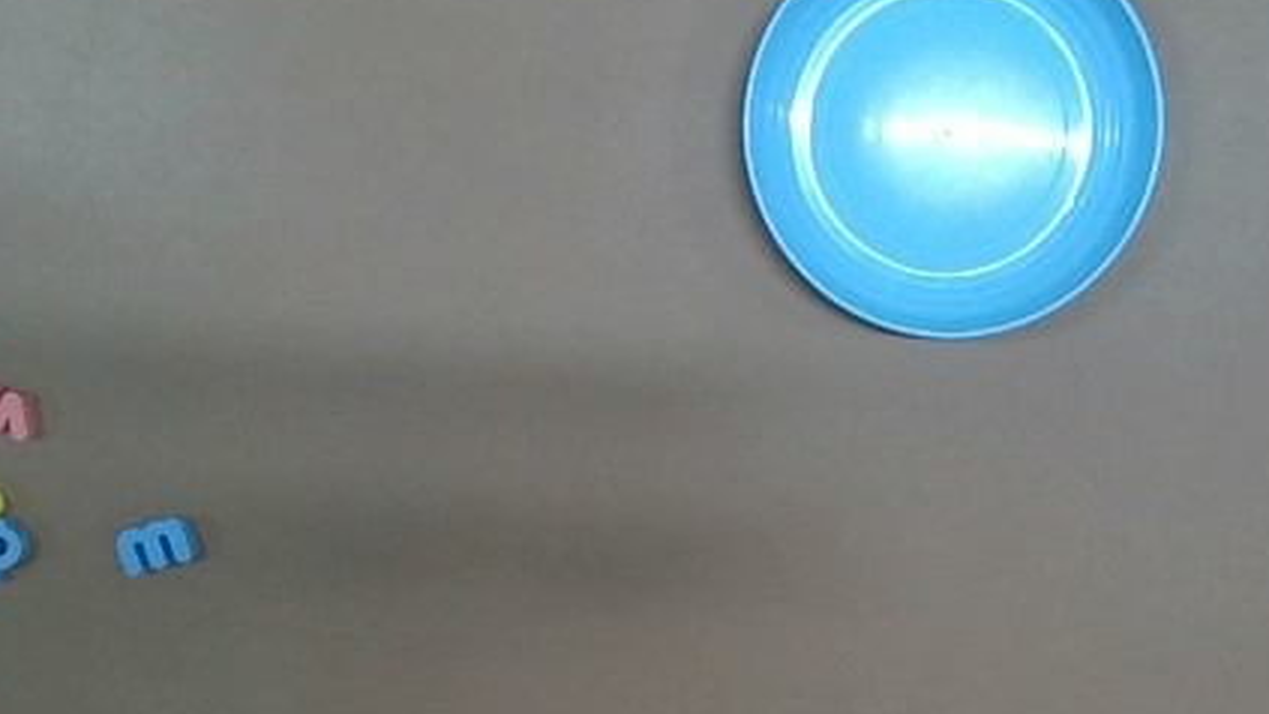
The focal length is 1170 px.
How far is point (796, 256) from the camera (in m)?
0.555
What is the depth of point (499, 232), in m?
0.577
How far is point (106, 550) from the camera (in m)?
0.601
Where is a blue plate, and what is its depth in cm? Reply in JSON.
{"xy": [955, 109], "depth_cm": 56.1}
